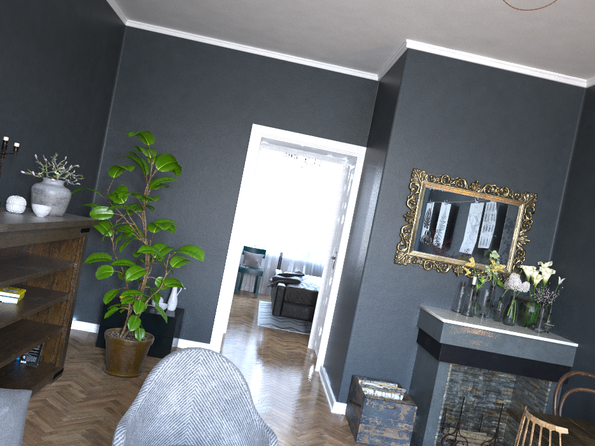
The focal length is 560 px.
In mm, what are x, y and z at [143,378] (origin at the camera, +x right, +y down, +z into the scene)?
(-1203, 1214, 4415)

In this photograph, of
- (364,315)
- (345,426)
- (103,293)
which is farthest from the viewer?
(103,293)

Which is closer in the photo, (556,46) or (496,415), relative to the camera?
(556,46)

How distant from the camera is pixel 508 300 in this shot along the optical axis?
4.55 metres

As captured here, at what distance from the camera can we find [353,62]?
17.4 feet

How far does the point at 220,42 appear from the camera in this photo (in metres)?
5.49

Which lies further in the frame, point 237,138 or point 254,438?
point 237,138

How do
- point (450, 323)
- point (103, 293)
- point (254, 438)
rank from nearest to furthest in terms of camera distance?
point (254, 438) → point (450, 323) → point (103, 293)

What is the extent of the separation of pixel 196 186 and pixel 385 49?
85.9 inches

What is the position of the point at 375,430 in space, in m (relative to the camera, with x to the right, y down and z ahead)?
(0.55, 1.45, 3.91)

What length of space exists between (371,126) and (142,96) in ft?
7.32

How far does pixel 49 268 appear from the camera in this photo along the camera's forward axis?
11.8ft

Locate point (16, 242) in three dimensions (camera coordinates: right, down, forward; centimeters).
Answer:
(-145, 10, 294)

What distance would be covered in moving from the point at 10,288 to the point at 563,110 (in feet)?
14.1

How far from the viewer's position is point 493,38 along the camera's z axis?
4.05m

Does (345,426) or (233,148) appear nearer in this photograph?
(345,426)

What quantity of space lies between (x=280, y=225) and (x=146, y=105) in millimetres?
4899

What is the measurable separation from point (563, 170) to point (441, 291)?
55.1 inches

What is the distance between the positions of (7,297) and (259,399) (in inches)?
78.1

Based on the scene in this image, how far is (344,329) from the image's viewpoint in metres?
4.79

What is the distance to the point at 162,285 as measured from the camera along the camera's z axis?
4424 millimetres

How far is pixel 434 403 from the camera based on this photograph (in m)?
3.96

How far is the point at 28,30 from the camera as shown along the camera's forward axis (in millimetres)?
3557
